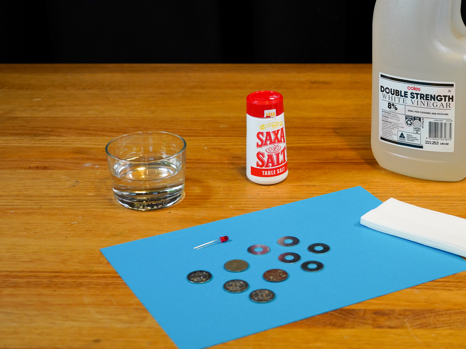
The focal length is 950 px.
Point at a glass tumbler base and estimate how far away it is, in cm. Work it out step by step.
Position in the image: (150, 201)
Endpoints: (115, 200), (183, 198)
Apparent size = √((183 − 115)² + (200 − 198)²) = 68 px
True size ≈ 7.1 cm
Distance = focal length × true size / apparent size = 950 × 7.1 / 68 = 99.2 cm
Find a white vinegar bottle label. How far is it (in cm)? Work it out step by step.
Position in the image: (417, 113)
Endpoints: (378, 88), (454, 138)
Apparent size = √((454 − 378)² + (138 − 88)²) = 91 px
True size ≈ 9.9 cm
Distance = focal length × true size / apparent size = 950 × 9.9 / 91 = 103.4 cm
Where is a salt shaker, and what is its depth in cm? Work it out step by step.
Position in the image: (265, 138)
Endpoints: (263, 91), (267, 184)
Apparent size = √((267 − 263)² + (184 − 91)²) = 93 px
True size ≈ 10.2 cm
Distance = focal length × true size / apparent size = 950 × 10.2 / 93 = 104.2 cm
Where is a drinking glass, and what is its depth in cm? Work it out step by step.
Position in the image: (147, 169)
Endpoints: (142, 132), (153, 209)
Apparent size = √((153 − 142)² + (209 − 132)²) = 78 px
True size ≈ 8.3 cm
Distance = focal length × true size / apparent size = 950 × 8.3 / 78 = 101.1 cm
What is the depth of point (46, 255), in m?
0.907
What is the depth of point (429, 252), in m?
0.920
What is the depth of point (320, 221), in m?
0.972
